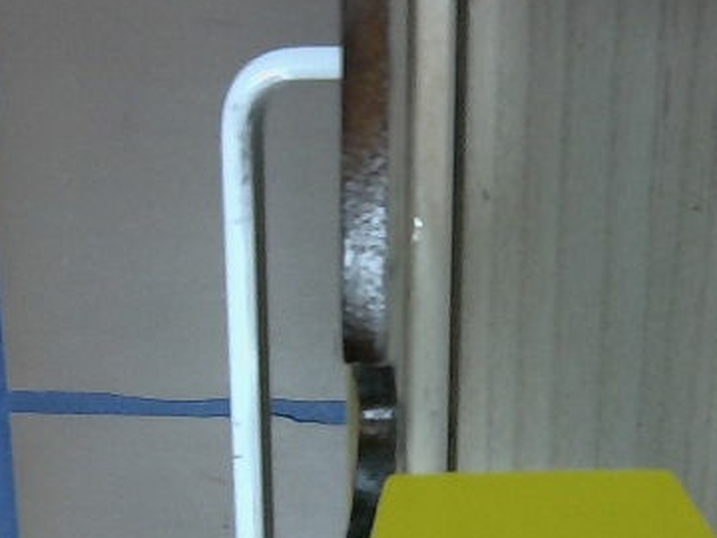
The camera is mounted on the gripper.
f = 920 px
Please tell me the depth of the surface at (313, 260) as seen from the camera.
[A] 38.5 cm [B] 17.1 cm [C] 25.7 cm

A

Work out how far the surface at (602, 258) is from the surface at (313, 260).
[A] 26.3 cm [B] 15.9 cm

B

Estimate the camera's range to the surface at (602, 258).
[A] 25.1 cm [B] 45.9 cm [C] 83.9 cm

A

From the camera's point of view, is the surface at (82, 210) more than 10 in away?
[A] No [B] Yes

B

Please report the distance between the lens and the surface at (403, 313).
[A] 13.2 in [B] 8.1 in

B

